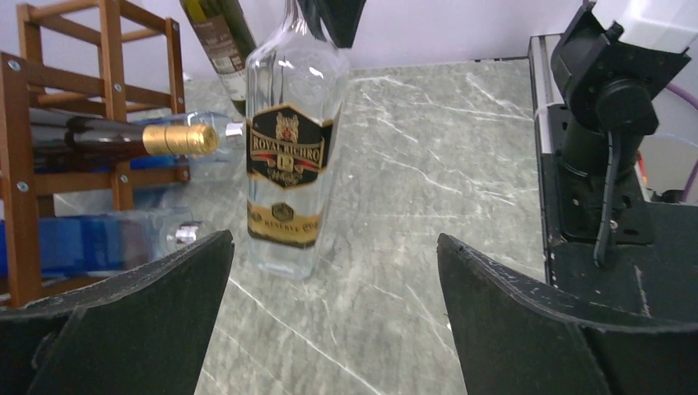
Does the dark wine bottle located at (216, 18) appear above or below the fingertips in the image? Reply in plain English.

In the image, the dark wine bottle located at (216, 18) is above the fingertips.

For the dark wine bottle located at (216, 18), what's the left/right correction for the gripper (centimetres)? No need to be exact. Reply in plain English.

Should be 17 cm to the left.

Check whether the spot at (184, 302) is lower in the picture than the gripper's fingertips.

Yes.

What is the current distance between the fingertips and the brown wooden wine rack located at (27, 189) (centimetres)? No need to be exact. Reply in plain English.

The brown wooden wine rack is 32 cm away.

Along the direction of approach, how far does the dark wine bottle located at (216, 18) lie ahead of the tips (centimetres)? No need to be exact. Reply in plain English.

Close to 41 cm.

